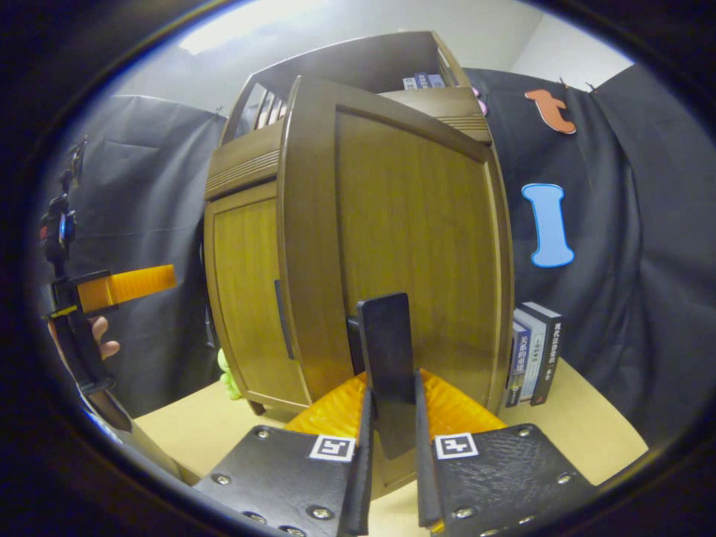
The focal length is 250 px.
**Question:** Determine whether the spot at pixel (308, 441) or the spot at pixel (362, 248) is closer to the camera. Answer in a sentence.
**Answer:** Of the spot at pixel (308, 441) and the spot at pixel (362, 248), the shallower in depth is the spot at pixel (308, 441).

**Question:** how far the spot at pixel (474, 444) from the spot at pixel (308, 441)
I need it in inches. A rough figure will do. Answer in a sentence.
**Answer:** distance from the spot at pixel (474, 444) to the spot at pixel (308, 441) is roughly 2 in

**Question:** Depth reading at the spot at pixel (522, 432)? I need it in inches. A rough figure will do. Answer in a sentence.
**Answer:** The range from the camera to the spot at pixel (522, 432) is 2 in.

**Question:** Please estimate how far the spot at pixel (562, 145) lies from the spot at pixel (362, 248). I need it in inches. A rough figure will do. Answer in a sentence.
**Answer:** The segment joining the spot at pixel (562, 145) and the spot at pixel (362, 248) has a length of 32 in.

